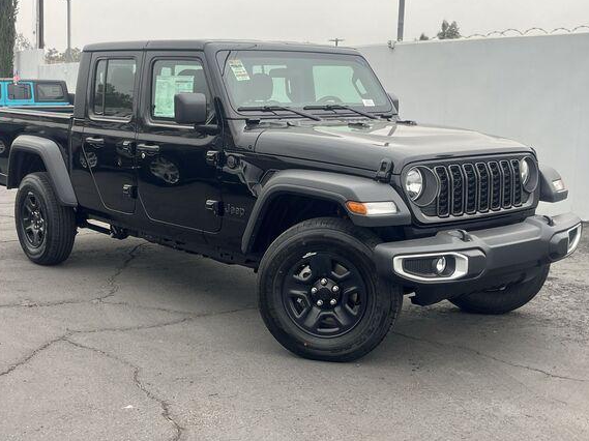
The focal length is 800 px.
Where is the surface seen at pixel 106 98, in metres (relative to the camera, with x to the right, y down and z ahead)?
(-1.50, -0.97, 6.35)

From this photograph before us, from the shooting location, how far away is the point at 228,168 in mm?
5246

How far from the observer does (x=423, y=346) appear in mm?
5185

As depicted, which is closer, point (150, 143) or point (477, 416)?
point (477, 416)

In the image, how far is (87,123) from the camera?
6484 mm

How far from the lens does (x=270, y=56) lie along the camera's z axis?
5757 millimetres

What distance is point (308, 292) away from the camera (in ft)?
15.5

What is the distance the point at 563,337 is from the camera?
541 cm

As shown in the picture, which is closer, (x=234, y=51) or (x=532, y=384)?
(x=532, y=384)

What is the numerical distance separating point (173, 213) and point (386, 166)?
1.92 m

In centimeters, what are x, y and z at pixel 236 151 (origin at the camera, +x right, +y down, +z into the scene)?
(-38, -45, 520)

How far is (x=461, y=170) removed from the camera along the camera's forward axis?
466 centimetres

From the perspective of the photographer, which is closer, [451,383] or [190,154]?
[451,383]

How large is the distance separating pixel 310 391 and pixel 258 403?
0.32 metres

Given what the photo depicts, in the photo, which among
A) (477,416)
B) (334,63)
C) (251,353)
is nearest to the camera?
(477,416)

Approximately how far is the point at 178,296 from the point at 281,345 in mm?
1504

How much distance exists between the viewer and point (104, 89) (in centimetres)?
639

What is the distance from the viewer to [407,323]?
18.7 feet

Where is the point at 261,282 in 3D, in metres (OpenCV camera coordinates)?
(-0.20, 0.37, 4.77)

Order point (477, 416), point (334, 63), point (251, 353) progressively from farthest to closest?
point (334, 63) → point (251, 353) → point (477, 416)

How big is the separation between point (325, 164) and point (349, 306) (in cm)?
85

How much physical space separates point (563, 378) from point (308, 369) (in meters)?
1.48

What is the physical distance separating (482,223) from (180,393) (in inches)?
80.0
